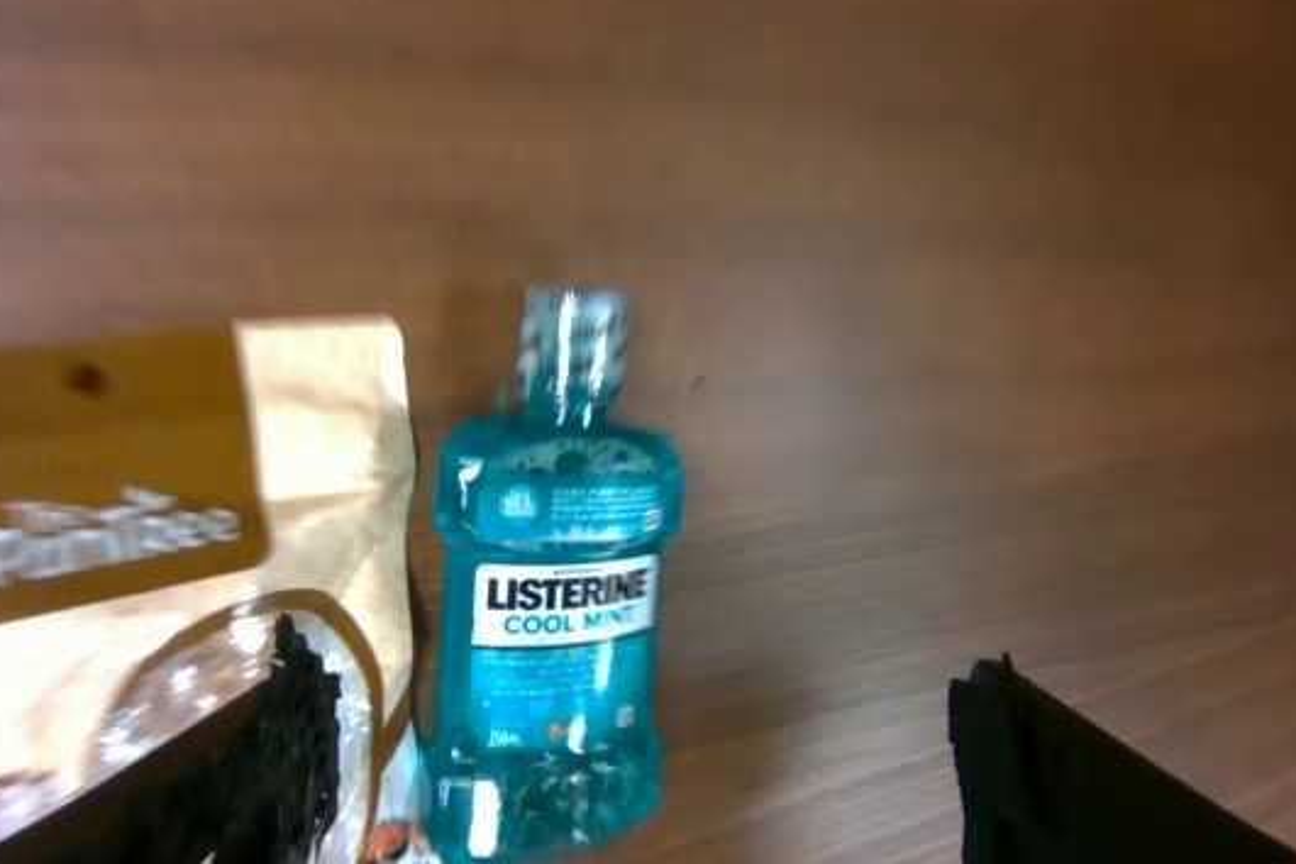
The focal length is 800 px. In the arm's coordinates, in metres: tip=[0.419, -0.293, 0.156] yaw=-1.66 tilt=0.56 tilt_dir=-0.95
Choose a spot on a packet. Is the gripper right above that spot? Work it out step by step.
Packet: pixel (140, 489)
Where the gripper would land: (414, 485)
Gap right in the picture ≈ -0.070 m
Gap up in the picture ≈ 0.006 m
Picture right, in the arm's axes = (cos(yaw), sin(yaw)) = (cos(-1.66), sin(-1.66)) = (-0.089, -0.996)
Picture up, in the arm's axes = (-sin(yaw), cos(yaw)) = (0.996, -0.089)
Move = gap right × picture right + gap up × picture up = -0.070 × (-0.089, -0.996) + 0.006 × (0.996, -0.089) = (0.012, 0.069) m
New position = tip + move = (0.419, -0.293) + (0.012, 0.069) = (0.431, -0.224) m
Length of the move = √(0.012² + 0.069²) = 0.070 m
Lined up (within 0.02 m)? 0.070 ≥ 0.02, so no
